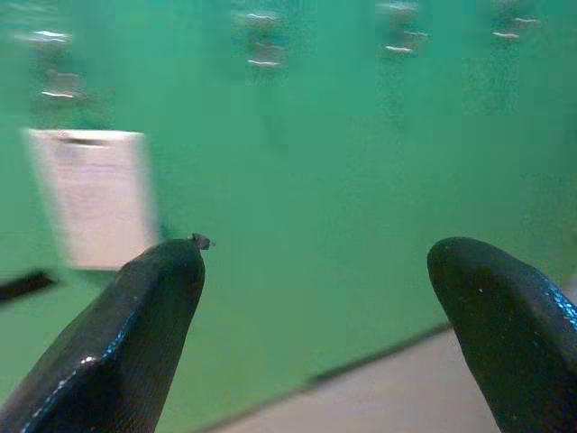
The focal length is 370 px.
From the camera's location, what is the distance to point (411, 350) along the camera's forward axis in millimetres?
394

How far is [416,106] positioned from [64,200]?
220 millimetres

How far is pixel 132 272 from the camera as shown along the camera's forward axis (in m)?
0.074

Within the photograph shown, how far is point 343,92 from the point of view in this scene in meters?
0.223

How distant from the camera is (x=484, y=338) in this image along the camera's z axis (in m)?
0.075

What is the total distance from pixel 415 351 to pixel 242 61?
0.347 m

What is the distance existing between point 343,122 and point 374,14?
6.2cm

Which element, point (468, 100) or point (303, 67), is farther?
point (468, 100)

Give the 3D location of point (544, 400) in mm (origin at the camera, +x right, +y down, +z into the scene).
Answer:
(42, 30, 60)

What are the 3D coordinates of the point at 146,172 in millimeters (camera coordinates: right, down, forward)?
(-76, -23, 195)

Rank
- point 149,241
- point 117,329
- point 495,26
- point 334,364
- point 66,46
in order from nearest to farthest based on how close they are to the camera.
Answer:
point 117,329 → point 66,46 → point 149,241 → point 495,26 → point 334,364

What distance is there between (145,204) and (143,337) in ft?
0.484

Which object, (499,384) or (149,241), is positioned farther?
(149,241)

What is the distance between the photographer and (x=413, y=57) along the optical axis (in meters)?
0.232

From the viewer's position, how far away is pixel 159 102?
0.599 feet

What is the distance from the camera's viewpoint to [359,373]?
37.5 centimetres

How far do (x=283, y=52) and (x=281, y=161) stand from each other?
61 mm

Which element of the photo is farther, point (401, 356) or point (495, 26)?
point (401, 356)

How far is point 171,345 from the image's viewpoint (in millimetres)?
74

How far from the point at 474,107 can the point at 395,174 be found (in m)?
0.078

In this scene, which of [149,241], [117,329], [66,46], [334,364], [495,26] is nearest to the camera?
[117,329]

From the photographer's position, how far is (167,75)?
0.587 ft

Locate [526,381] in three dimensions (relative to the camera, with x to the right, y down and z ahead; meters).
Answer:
(0.041, 0.029, 0.064)
